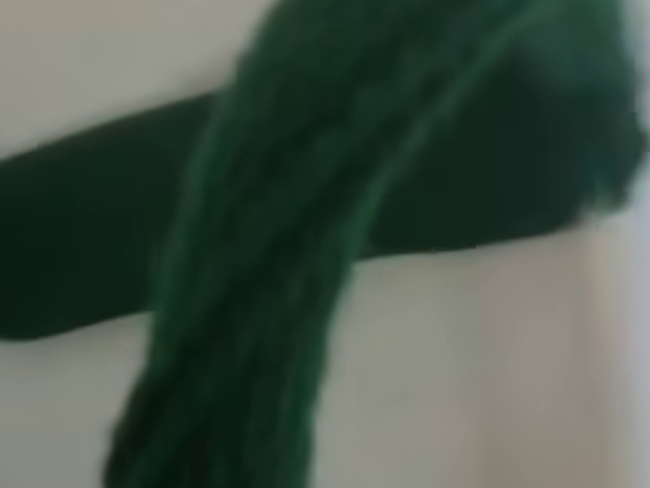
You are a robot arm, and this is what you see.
Now find how far the surface at <178, 103> is from the surface at <178, 18>. (in millimetres) Roughly is fine. Just the number. 19
Please compute the straight-line distance between the surface at <120, 53> and the surface at <404, 364>. (in millimetres) Roughly is fine. Just the number. 90
Work out how far the surface at <68, 1> is from the camera's viewpoint. (in millimetres) Roughly is fine. Just the number. 328
What distance is there between the surface at <68, 1> and the surface at <349, 484>? (in millimetres) Roughly is fine. Just the number. 120
What distance separates the surface at <464, 382> from the camera? (in millimetres) Roughly is fine. Just the number. 314
From where this photo was taken, how far away is the surface at <178, 103>? (in millimetres) Roughly is fine. Just the number. 319
How far away does the surface at <349, 484> sit from the point where this was shot? (in millimetres) Roughly is fine. Just the number. 315
